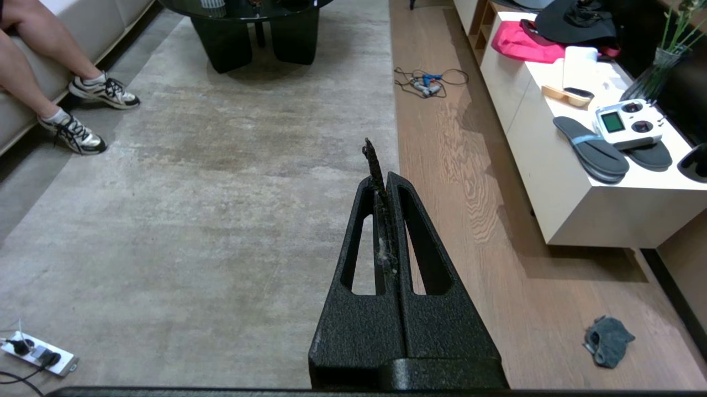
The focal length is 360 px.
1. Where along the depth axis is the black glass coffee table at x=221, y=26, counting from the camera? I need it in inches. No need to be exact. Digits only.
69
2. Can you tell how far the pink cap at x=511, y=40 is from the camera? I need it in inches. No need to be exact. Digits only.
57
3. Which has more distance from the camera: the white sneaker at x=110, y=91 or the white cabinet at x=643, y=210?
white sneaker
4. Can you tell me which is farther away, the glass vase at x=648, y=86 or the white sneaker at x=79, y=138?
white sneaker
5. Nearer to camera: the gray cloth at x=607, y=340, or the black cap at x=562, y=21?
gray cloth
